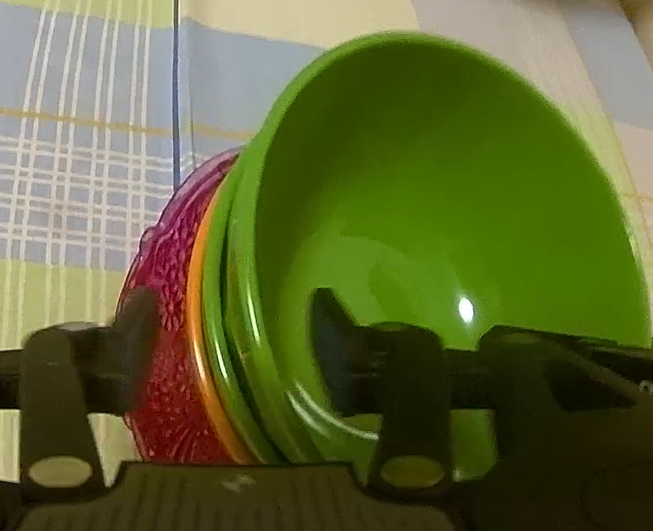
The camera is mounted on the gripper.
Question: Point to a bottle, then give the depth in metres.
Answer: Not in frame.

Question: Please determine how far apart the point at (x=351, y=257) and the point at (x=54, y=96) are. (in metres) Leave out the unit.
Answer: 0.177

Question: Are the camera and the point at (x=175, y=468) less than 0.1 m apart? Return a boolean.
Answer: True

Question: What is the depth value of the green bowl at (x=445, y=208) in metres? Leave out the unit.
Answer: 0.215

